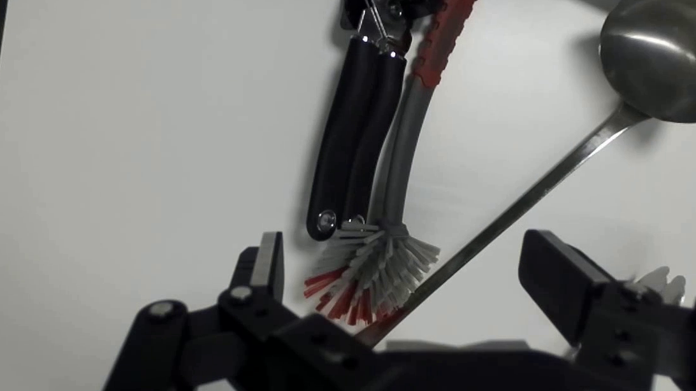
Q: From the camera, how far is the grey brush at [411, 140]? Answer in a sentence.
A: It's 29.6 cm away.
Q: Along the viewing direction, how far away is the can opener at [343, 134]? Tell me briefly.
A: Close to 27.6 cm.
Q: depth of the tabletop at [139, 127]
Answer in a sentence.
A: Its depth is about 31.4 cm.
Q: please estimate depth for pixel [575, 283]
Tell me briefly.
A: Estimated at 12.9 cm.
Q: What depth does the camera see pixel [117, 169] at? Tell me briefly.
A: Around 31.5 cm.
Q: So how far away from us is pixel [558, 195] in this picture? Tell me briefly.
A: Roughly 31.0 cm.
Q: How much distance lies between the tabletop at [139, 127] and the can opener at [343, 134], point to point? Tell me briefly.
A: Straight line: 15.7 cm.
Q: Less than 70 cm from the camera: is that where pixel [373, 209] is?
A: Yes.
